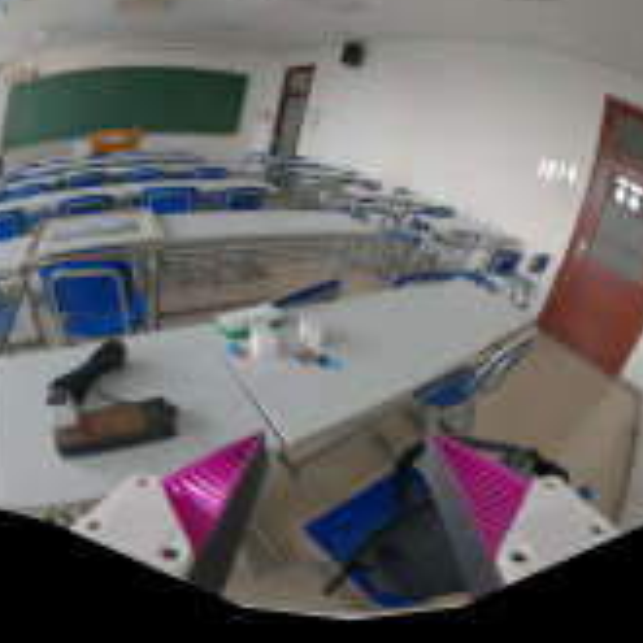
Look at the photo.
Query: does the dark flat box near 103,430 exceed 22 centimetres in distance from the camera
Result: Yes.
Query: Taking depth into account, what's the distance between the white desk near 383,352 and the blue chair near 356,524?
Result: 46 centimetres.
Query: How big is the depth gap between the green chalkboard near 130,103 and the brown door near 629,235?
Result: 250 centimetres.
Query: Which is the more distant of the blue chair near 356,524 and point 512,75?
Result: Point 512,75.
